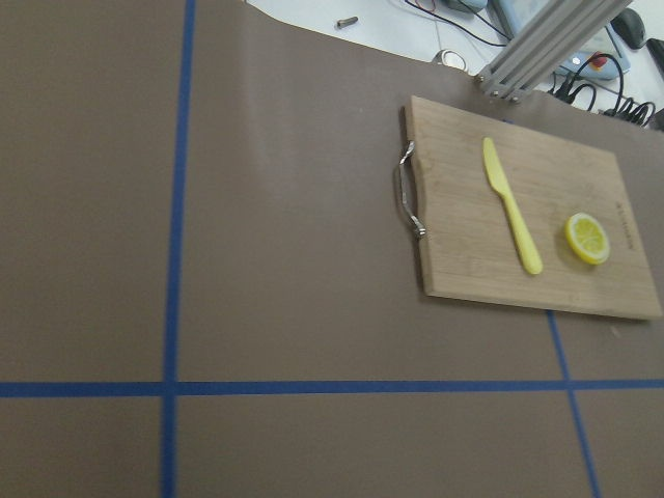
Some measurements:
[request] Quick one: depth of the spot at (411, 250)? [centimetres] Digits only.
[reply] 49.6
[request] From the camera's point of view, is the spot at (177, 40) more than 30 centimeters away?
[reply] yep
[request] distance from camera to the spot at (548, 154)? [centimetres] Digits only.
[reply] 61.5
